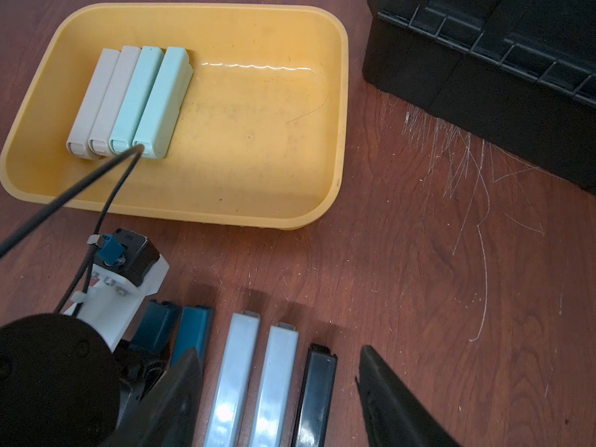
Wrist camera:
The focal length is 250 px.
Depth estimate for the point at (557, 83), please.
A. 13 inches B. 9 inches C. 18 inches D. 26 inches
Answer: B
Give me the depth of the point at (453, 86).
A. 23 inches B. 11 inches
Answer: B
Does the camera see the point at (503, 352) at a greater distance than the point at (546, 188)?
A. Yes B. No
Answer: B
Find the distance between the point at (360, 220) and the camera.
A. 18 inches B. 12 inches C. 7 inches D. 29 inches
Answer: B
